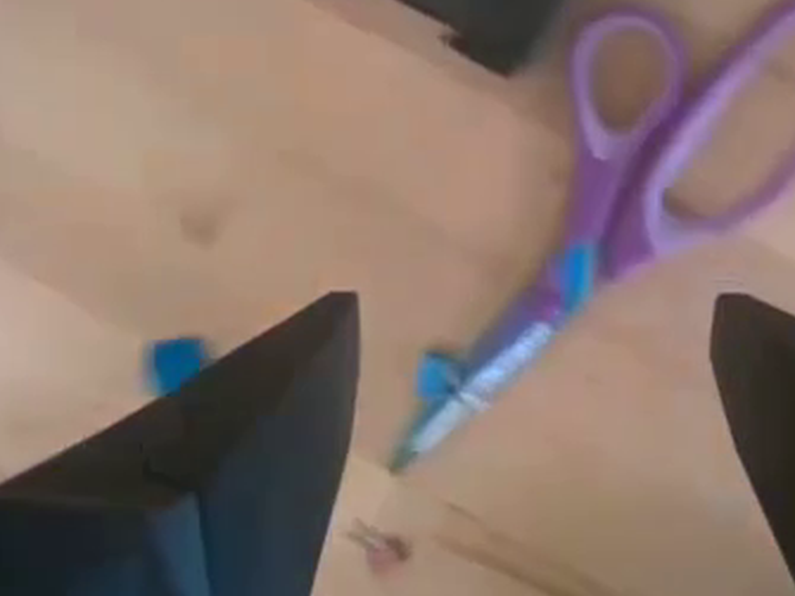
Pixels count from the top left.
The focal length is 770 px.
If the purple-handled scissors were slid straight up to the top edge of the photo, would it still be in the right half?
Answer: yes
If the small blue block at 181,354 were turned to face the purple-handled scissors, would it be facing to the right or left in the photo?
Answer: right
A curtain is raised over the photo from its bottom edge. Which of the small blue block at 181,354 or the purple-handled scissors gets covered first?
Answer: the small blue block
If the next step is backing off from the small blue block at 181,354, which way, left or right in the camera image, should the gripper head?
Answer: right
